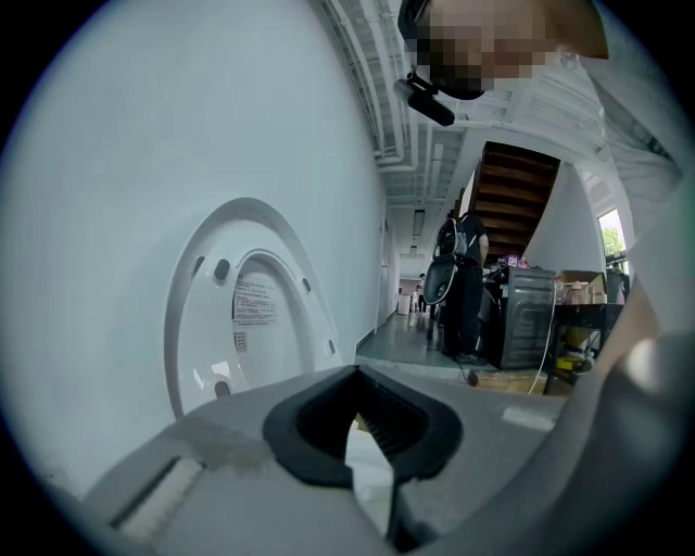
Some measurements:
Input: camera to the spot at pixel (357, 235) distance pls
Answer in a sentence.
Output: The spot at pixel (357, 235) has a depth from the camera of 50.1 in.
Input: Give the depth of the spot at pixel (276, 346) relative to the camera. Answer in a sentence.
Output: In this image, the depth of the spot at pixel (276, 346) is roughly 13.7 in.
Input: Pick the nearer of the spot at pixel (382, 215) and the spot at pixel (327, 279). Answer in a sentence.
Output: Of the two, the spot at pixel (382, 215) and the spot at pixel (327, 279), the one nearest the camera is the spot at pixel (327, 279).
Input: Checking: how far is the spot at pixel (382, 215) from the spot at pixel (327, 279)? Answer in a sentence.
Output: Between the spot at pixel (382, 215) and the spot at pixel (327, 279), the distance is 71.1 in.
